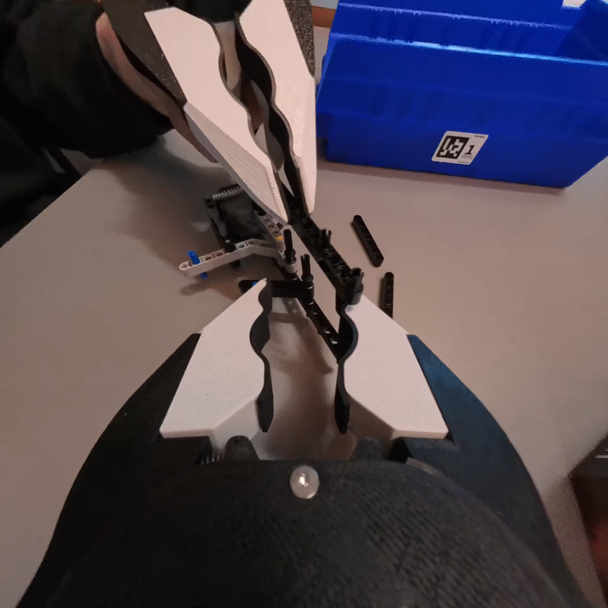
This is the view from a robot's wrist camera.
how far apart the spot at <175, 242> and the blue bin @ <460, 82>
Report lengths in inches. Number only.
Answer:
10.5
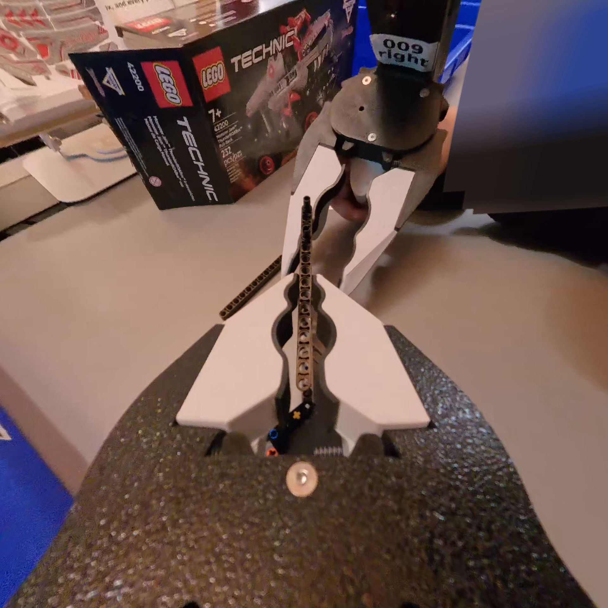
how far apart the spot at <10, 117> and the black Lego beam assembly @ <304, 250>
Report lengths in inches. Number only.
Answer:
11.4
